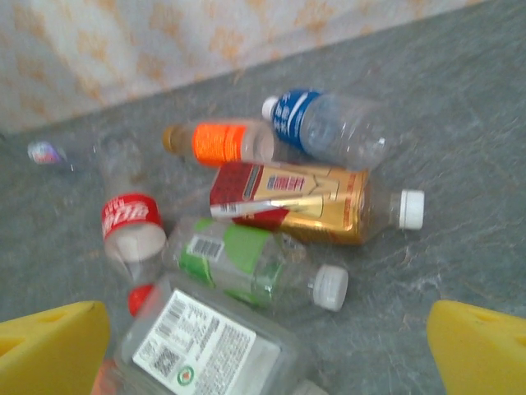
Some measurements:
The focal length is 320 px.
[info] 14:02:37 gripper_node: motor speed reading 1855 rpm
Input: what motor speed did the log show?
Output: the log showed a motor speed of 1855 rpm.
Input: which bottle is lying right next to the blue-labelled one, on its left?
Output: the one with the orange label
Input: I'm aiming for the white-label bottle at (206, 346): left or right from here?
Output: For the white-label bottle at (206, 346), it's left.
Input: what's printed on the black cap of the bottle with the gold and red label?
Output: its cap is white, not black
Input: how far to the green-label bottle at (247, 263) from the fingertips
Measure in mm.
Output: Something like 161 millimetres.
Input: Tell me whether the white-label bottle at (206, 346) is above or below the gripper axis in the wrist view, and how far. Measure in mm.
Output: Move 130 millimetres down.
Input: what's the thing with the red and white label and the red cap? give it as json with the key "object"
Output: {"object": "plastic bottle"}
